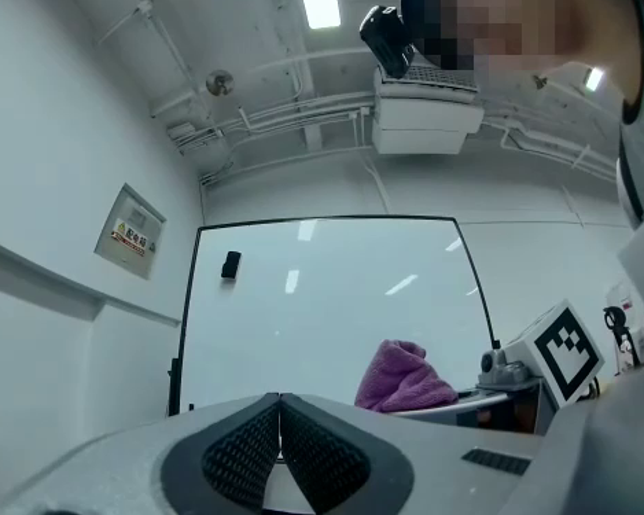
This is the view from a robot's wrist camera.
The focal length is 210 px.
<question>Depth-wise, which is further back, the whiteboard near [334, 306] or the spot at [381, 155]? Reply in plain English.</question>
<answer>Between the whiteboard near [334, 306] and the spot at [381, 155], the one lying at greater depth is the spot at [381, 155].</answer>
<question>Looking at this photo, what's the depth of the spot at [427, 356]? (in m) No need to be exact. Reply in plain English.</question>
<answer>In camera coordinates, the spot at [427, 356] has a depth of 0.69 m.</answer>
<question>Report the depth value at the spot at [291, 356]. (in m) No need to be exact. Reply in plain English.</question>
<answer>The range from the camera to the spot at [291, 356] is 0.64 m.</answer>
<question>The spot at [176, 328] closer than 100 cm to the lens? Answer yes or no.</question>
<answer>No</answer>
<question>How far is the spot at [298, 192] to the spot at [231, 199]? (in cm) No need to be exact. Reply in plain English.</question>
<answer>The distance from the spot at [298, 192] to the spot at [231, 199] is 68 cm.</answer>
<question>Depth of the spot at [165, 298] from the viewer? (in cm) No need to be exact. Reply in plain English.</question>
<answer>The spot at [165, 298] is at a depth of 127 cm.</answer>
